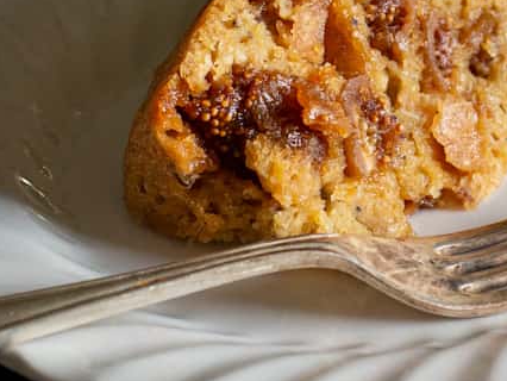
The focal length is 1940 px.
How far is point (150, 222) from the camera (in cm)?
32.7
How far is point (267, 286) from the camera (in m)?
0.311
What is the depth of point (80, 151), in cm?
35.0
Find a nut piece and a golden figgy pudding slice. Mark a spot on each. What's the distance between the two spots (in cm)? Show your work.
Nut piece: at (458, 133), depth ≈ 33.6 cm
Golden figgy pudding slice: at (396, 47), depth ≈ 33.4 cm
Gap across the image ≈ 1.8 cm
Depth gap = 33.6 − 33.4 = 0.2 cm
Straight-line distance = √(gap across the image² + depth gap²) = √(1.8² + 0.2²) = 1.8 cm
